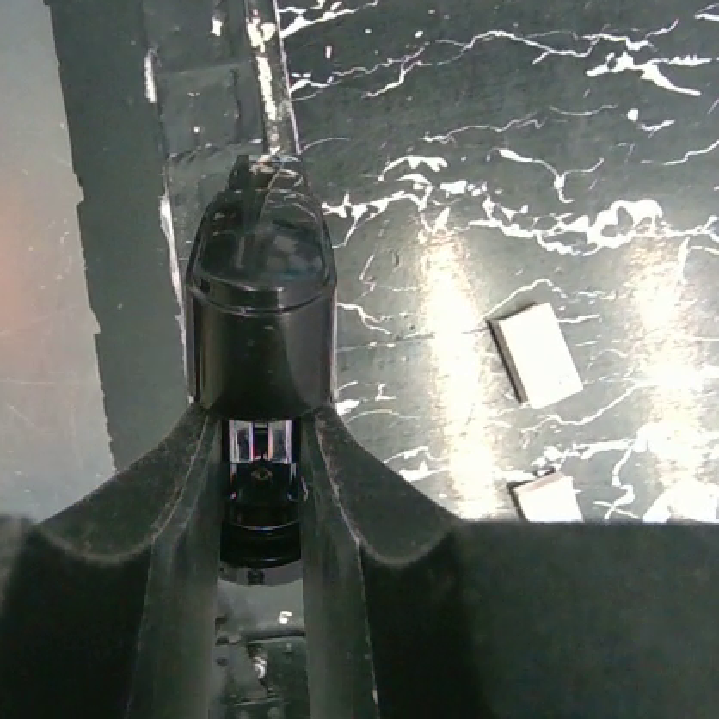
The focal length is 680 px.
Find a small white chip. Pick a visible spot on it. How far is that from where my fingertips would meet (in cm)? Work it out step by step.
Where the fingertips would meet: pixel (262, 402), depth ≈ 14.9 cm
Small white chip: pixel (530, 336), depth ≈ 37.8 cm
Ahead = object depth - fingertip depth = 37.8 - 14.9 = 22.9 cm
Right of the fingertips ≈ 14.8 cm
Down from the fingertips ≈ -0.7 cm
Straight-line distance = sqrt(ahead^2 + right^2 + down^2) = sqrt(22.9^2 + 14.8^2 + (-0.7)^2) = 27.3 cm
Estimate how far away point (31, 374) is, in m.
0.416
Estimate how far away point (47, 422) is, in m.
0.415
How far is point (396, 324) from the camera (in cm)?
40.0
